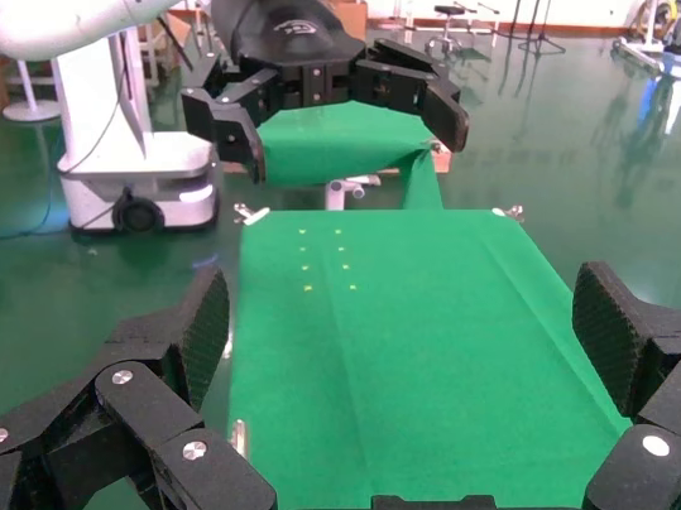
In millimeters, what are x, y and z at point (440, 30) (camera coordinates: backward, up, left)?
(-4670, 1930, -861)

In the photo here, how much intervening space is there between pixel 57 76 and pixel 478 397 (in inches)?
68.88

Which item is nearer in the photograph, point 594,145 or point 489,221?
point 489,221

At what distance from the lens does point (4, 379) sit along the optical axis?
5.024 ft

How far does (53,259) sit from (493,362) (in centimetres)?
173.4

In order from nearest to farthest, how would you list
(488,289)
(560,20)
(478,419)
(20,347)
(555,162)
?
(478,419), (488,289), (20,347), (555,162), (560,20)

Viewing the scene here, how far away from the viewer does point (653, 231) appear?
7.546 feet

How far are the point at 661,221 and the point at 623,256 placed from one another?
1.315 ft

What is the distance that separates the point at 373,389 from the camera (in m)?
0.743

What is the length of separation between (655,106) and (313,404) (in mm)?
3734

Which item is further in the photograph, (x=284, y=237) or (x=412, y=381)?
(x=284, y=237)

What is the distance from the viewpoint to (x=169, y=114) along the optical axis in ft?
10.693

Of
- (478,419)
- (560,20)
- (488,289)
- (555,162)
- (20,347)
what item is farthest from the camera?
(560,20)

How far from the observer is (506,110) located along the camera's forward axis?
3.492 meters

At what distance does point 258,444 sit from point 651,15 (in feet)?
17.038

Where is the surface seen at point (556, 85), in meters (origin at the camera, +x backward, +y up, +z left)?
(-3.907, 1.236, -1.572)

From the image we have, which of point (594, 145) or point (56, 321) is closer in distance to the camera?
point (56, 321)

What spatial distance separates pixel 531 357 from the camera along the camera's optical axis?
0.799 m

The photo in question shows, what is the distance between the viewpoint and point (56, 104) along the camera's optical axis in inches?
128.45

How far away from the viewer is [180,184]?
2099 millimetres

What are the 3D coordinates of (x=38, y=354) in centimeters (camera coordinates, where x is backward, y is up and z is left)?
(-161.6, -28.4, 86.2)

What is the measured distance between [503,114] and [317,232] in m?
2.718

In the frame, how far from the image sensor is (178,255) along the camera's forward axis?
6.652 feet
